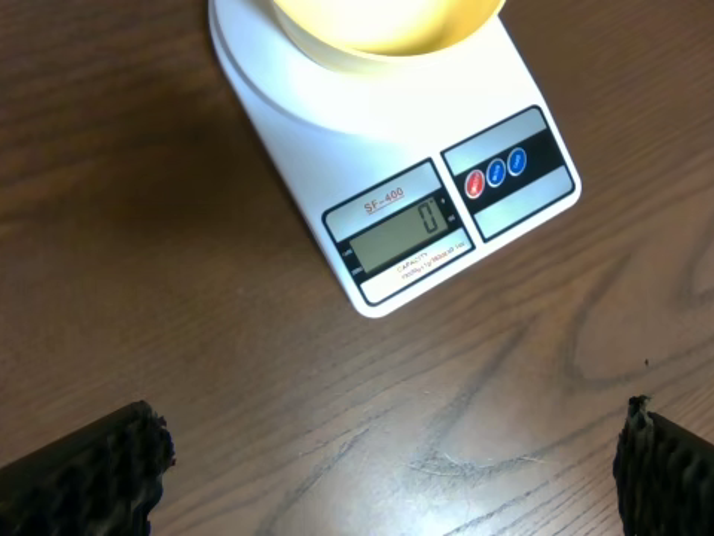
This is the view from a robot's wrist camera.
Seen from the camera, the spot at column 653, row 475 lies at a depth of 3 inches.
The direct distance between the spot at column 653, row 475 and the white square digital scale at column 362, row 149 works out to 8 inches.
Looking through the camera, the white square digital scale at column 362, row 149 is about 10 inches away.
